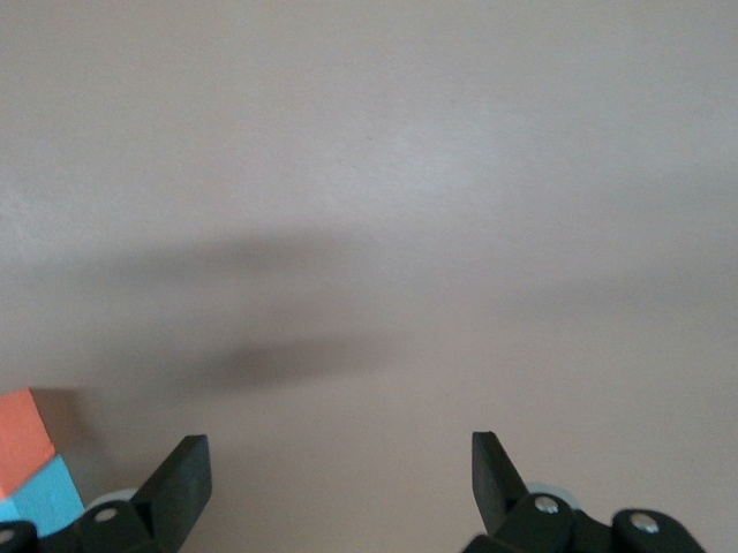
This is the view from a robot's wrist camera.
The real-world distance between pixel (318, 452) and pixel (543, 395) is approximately 0.208 metres.
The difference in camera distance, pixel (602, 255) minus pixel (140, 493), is 0.271 metres.
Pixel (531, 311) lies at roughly 0.389 metres from the camera.
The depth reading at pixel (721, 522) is 0.439 metres.
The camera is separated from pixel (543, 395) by 0.402 metres.
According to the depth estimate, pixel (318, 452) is 0.394 metres from the camera.
